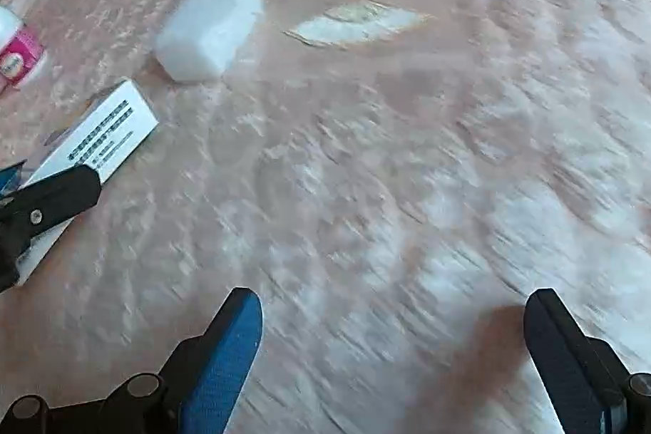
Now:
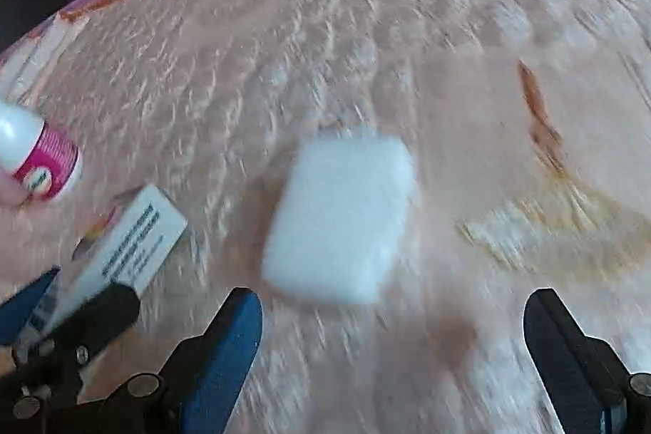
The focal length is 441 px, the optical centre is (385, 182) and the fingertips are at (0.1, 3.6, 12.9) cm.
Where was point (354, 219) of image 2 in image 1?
[210, 10]
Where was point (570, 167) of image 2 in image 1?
out of view
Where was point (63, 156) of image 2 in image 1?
[33, 47]
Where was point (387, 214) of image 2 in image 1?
[231, 8]
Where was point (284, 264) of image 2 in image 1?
[164, 37]
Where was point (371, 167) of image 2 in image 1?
out of view
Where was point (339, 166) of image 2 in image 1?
out of view
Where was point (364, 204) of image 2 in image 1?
[217, 3]
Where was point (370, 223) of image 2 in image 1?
[218, 11]
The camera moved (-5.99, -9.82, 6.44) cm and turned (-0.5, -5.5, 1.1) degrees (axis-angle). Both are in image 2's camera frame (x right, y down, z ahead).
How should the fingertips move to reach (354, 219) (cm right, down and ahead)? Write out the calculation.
In image 1: (210, 10)
Lens distortion: too large to triangulate
Estimated depth ≈ 13.7 cm
Right of the camera = (x - centre x) * depth / focal length = (354 - 385) * 13.7 / 441 = -1.0 cm
Down from the camera = (y - centre y) * depth / focal length = (219 - 182) * 13.7 / 441 = 1.1 cm
From the fingertips = (right, down, depth) - fingertips = (-1.0, 1.1, 13.7) - (0.1, 3.6, 12.9) = (-1.1, -2.5, 0.8) cm
Between the fingers? no
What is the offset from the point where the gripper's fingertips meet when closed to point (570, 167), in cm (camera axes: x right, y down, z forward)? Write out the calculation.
In image 1: out of view, so can't triangulate
Estimated depth ≈ 15.7 cm
Right of the camera ≈ 7.0 cm
Down from the camera ≈ -0.6 cm
From the fingertips = (right, down, depth) - fingertips = (7.0, -0.6, 15.7) - (0.1, 3.6, 12.9) = (6.9, -4.2, 2.8) cm
Between the fingers? no
